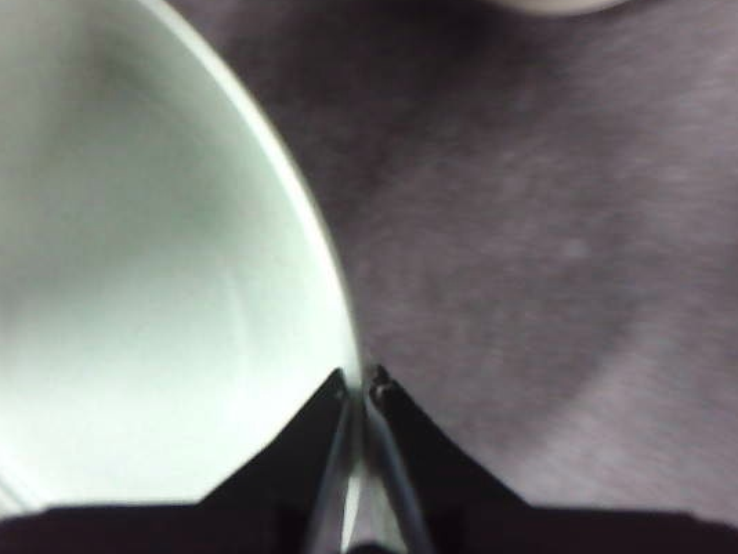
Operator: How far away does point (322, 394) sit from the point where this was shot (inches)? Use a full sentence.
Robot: The estimated depth of point (322, 394) from the camera is 4.5 in.
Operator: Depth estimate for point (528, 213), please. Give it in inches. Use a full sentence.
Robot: The distance between the lens and point (528, 213) is 8.5 in.
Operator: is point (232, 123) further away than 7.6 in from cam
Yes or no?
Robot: no
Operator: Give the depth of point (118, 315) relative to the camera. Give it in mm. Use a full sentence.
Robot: Point (118, 315) appears at a camera distance of 166 mm.
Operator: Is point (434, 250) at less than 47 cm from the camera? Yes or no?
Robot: yes
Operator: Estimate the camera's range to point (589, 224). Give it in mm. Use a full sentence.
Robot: In camera coordinates, point (589, 224) has a depth of 207 mm.
